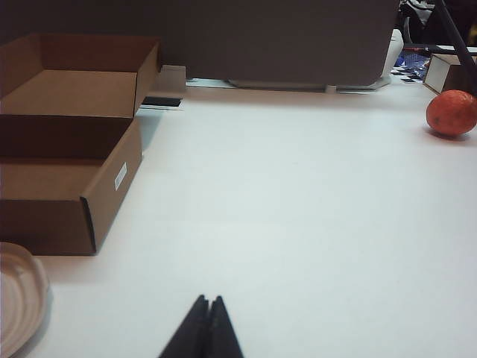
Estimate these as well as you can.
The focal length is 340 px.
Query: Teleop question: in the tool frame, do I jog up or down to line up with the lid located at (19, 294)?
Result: Down.
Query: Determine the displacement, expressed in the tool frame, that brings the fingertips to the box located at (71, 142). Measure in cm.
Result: Left: 22.5 centimeters; down: 11.4 centimeters; forward: 34.1 centimeters.
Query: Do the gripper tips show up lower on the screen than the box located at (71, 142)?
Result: Yes.
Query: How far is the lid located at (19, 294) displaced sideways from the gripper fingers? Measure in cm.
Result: Left: 16.9 centimeters.
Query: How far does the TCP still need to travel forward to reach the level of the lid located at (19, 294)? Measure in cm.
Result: ~11.3 centimeters.
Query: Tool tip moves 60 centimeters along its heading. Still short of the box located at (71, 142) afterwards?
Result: No.
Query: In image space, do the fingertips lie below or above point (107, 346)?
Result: Above.
